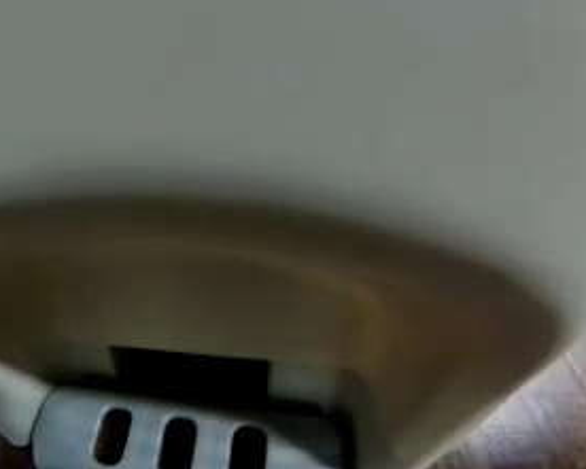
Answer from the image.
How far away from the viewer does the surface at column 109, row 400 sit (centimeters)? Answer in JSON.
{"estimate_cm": 8.9}
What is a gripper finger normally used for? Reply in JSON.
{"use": "grasping and holding objects"}
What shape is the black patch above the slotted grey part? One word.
Rectangular
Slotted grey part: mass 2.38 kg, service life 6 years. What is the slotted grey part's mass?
The slotted grey part's mass is 2.38 kg.
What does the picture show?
A blurry close-up of a large pale grey surface with a curved brownish area below it, a grey part with dark slots at the bottom, and a bit of brown surface in the lower right corner.
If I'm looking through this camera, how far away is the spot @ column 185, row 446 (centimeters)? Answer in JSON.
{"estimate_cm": 9.1}
